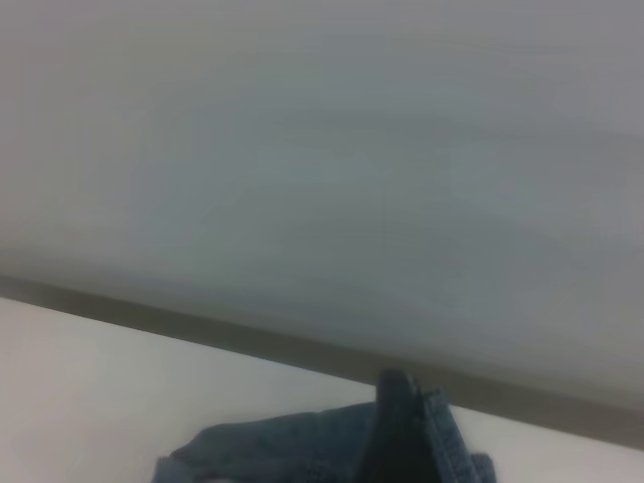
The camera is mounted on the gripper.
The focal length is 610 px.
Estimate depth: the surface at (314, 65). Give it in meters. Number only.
0.459

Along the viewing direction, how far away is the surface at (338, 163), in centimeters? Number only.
51.9

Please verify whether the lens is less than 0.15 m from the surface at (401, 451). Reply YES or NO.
YES.

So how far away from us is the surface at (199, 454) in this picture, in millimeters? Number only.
601

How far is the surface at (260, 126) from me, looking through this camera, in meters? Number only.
0.517

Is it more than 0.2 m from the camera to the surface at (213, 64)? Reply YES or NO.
YES.

